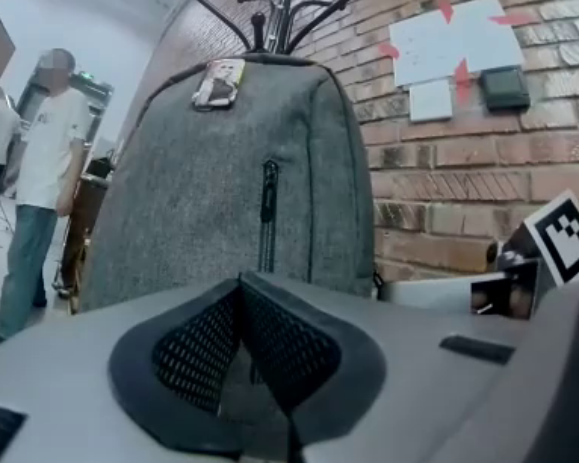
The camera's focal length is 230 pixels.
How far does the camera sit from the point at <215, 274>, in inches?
6.3
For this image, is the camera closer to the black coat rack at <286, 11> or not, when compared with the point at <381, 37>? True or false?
True.
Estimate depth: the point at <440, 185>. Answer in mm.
414
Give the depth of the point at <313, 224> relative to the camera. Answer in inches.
6.9
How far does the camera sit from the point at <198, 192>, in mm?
164
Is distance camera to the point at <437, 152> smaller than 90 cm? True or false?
True.
